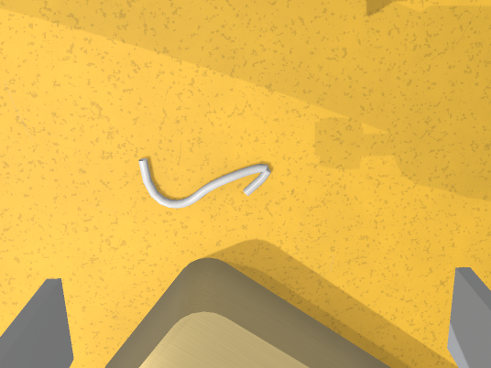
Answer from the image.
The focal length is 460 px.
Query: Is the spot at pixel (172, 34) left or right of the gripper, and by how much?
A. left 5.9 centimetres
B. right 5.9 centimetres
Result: A
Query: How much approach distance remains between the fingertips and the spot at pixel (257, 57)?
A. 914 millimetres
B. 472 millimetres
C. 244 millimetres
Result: C
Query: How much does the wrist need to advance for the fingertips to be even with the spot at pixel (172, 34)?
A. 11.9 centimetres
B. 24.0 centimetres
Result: B
